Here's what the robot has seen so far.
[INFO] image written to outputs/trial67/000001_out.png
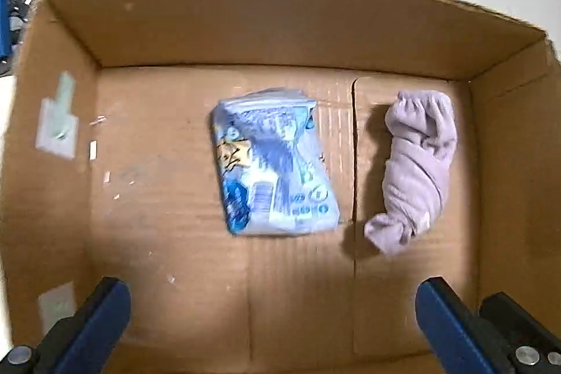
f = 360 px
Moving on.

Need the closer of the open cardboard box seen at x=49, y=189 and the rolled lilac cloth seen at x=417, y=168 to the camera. The open cardboard box.
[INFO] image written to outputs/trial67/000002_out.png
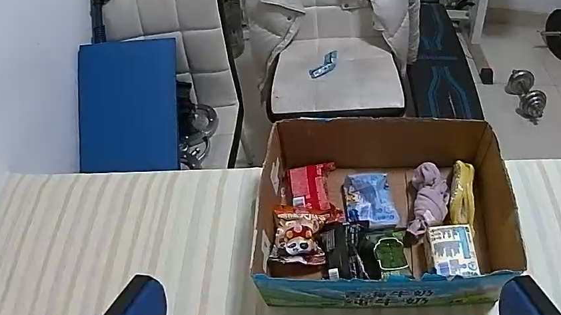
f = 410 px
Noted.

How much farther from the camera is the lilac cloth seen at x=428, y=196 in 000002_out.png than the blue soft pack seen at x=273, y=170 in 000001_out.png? 34.8 centimeters.
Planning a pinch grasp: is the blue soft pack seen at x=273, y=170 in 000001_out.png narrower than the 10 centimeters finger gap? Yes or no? Yes.
